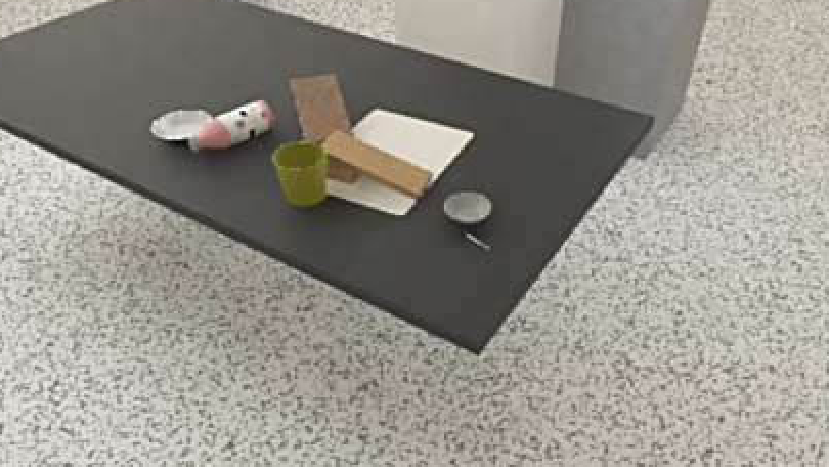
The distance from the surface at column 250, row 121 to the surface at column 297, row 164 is 8in.
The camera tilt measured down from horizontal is 39 deg.
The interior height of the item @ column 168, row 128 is 1in.
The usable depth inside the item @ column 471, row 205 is 1in.
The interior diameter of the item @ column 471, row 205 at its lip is 3in.
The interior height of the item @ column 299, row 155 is 3in.
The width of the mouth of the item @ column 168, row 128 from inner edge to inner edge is 5in.
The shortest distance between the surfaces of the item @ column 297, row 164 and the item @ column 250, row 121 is 7in.
